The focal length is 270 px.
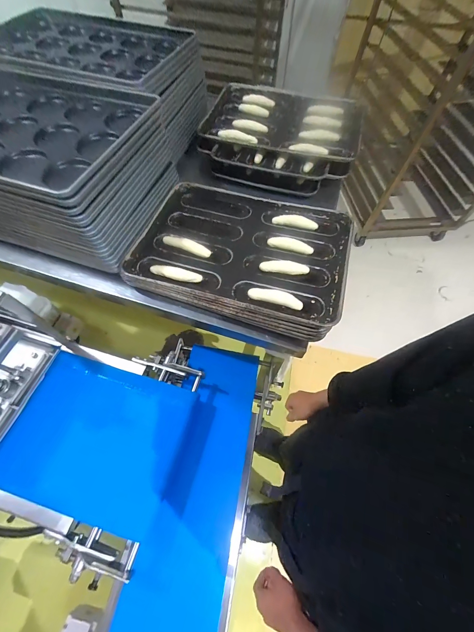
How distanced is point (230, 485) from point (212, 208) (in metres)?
0.771

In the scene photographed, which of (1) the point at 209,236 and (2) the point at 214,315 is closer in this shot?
(2) the point at 214,315

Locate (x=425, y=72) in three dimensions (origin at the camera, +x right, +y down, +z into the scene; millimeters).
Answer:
(1308, -1689, 1866)

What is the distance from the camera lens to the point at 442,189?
2.026 metres

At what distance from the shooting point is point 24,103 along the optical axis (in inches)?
29.64

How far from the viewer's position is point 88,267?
0.730 meters

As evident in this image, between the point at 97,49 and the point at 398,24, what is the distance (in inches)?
82.58

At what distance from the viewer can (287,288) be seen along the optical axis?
2.100ft

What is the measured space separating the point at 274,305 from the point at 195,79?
981mm

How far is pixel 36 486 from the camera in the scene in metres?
0.550

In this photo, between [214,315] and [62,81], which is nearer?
[214,315]

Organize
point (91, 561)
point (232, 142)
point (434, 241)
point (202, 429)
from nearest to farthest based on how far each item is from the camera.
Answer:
point (91, 561), point (202, 429), point (232, 142), point (434, 241)

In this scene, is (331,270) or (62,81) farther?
(62,81)

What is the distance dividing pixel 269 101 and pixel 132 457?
53.64 inches

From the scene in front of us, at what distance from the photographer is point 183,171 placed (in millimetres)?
965

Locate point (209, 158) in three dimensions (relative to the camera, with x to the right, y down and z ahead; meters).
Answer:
(-0.095, -0.552, 0.944)

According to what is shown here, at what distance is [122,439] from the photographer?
2.072 feet

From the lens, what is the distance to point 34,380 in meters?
0.654

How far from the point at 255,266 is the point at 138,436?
1.661 ft

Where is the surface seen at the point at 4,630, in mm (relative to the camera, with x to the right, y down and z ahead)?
(-875, 1183, 1013)

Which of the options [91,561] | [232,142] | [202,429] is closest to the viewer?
[91,561]

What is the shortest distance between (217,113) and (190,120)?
0.244m

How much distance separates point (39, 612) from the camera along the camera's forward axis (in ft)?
3.460
